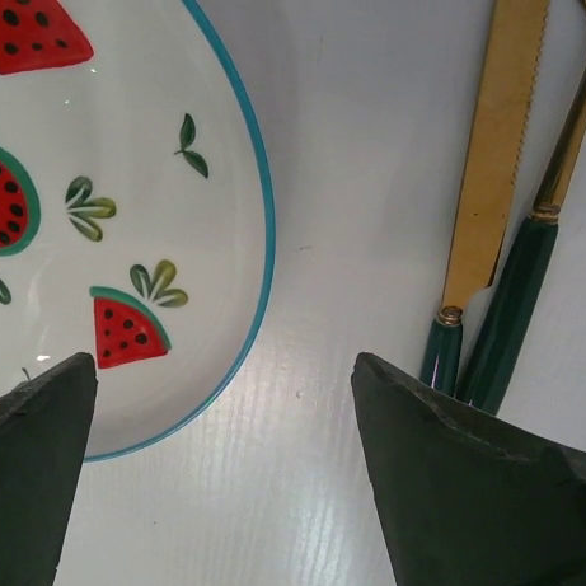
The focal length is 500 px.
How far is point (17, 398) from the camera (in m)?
0.10
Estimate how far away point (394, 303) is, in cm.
17.4
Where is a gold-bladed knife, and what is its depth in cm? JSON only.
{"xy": [517, 19], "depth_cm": 13.0}
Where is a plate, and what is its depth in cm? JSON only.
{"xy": [45, 191], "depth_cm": 16.8}
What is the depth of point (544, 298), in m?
0.17
